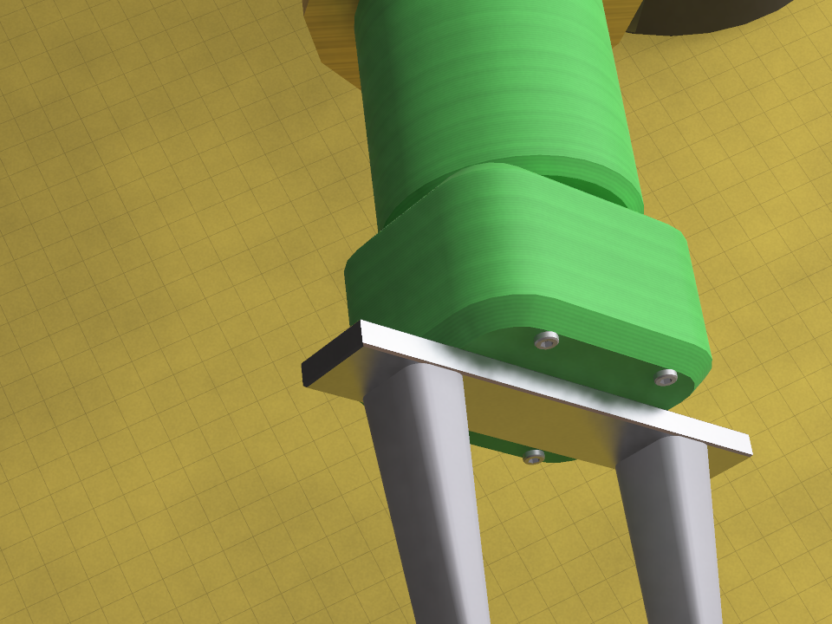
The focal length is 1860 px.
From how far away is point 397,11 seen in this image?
16.52 inches

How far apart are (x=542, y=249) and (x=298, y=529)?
0.18m

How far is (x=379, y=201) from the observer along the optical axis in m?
0.41

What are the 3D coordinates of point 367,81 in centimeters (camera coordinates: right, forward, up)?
(-1.1, 42.6, 5.3)

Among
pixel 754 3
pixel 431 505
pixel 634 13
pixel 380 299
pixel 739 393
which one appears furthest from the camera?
pixel 754 3

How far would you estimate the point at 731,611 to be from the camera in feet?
1.70

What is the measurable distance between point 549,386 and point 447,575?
5.4 cm

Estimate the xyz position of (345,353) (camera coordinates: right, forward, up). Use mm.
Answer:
(-14, 357, -8)

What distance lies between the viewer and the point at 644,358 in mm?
384

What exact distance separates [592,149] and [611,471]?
16.0 cm

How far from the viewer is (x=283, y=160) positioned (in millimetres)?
574

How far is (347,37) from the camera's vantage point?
45.3cm

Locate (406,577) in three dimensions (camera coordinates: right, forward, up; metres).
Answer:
(-0.002, 0.354, -0.051)

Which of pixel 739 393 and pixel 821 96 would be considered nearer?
pixel 739 393

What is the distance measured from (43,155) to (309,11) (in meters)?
0.16

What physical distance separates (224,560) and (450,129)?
17.4 centimetres

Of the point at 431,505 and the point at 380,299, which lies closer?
the point at 431,505

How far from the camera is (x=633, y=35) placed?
1.958 ft

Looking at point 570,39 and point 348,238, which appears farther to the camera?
point 348,238

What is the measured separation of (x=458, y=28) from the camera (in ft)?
1.34

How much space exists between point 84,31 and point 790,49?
0.741 ft

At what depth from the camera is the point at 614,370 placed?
387mm

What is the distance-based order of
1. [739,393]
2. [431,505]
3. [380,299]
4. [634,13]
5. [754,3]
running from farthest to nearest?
1. [754,3]
2. [739,393]
3. [634,13]
4. [380,299]
5. [431,505]
